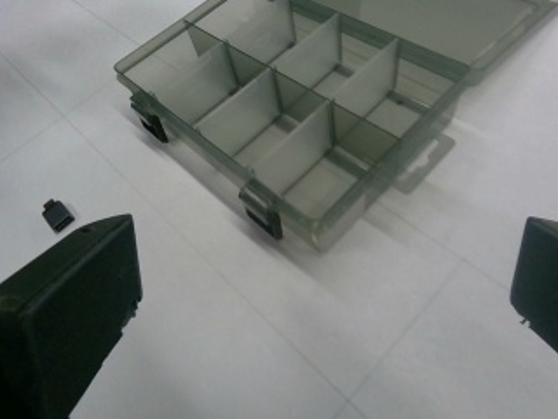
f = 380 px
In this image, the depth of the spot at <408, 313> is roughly 7 inches.
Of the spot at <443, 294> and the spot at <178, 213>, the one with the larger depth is the spot at <178, 213>.
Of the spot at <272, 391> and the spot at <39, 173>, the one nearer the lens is the spot at <272, 391>.
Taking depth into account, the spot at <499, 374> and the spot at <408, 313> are 2 inches apart.
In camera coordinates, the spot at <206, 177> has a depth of 10 inches.
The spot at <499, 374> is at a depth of 7 inches.
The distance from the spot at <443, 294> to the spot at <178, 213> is 6 inches.
